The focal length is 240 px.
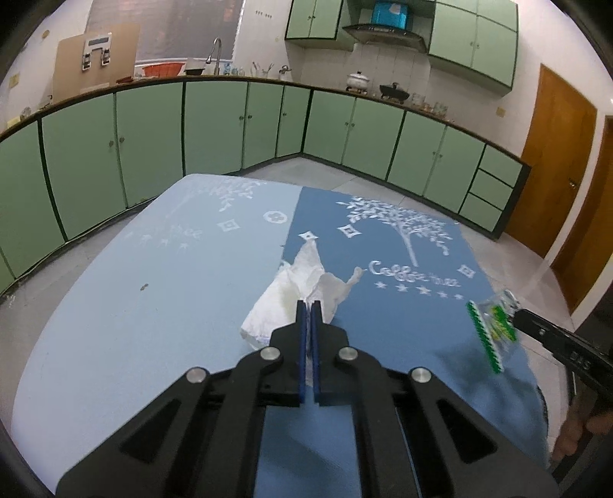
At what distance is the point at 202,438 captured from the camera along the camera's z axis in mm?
47

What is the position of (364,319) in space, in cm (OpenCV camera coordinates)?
(5.2, 6.3, 20.9)

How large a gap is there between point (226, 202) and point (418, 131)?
1.904 m

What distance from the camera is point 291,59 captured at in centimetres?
209.4

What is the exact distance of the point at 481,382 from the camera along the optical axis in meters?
0.156

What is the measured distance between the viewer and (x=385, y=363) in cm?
17.3

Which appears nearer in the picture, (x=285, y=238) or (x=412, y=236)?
(x=285, y=238)

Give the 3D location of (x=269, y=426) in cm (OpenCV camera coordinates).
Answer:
(-2.5, 11.5, 12.2)

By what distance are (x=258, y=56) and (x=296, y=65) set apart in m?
0.686

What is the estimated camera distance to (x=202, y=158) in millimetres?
1361

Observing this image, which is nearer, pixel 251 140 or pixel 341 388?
pixel 341 388

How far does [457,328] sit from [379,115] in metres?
2.046

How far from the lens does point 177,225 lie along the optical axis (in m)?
0.276

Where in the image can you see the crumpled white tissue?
(295,295)

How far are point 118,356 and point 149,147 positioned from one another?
1.328 meters

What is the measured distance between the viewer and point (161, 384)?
4.96 inches

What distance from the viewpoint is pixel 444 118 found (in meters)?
1.552

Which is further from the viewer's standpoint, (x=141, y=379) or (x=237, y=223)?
(x=237, y=223)
